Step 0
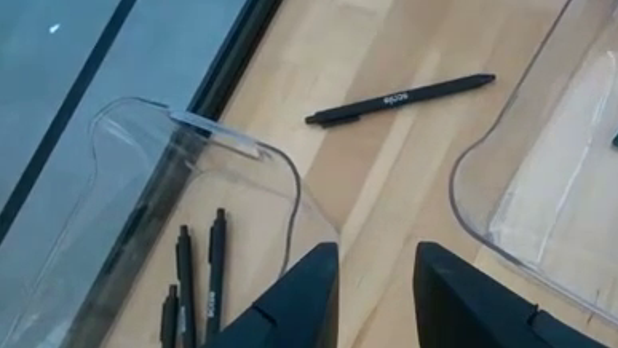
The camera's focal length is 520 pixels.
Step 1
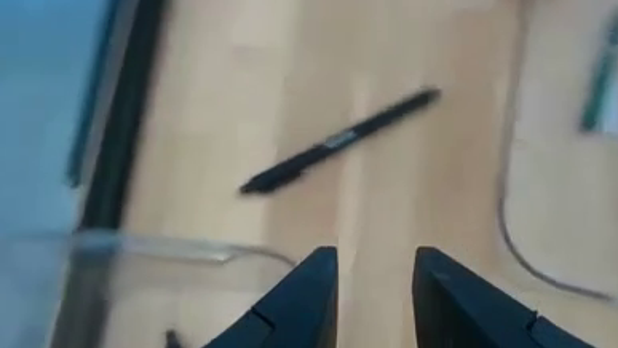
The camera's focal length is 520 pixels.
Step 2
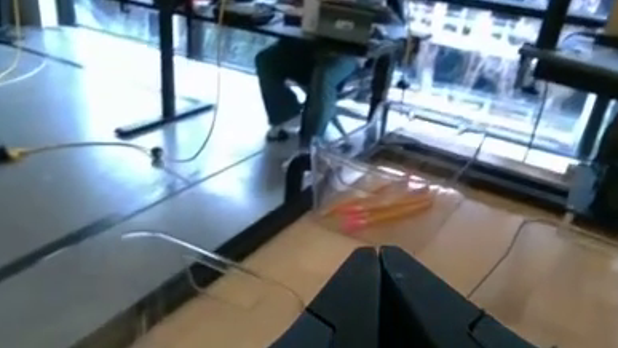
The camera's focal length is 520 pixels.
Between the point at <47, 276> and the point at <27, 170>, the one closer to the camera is the point at <47, 276>.
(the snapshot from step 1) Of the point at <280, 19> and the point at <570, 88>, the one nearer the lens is the point at <570, 88>.
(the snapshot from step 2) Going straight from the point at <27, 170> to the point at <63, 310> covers 114.1 centimetres.
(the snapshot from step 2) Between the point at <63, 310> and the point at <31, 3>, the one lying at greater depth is the point at <31, 3>.
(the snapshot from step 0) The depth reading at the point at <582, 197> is 32.5 centimetres.
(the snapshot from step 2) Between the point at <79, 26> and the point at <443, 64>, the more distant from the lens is the point at <79, 26>.
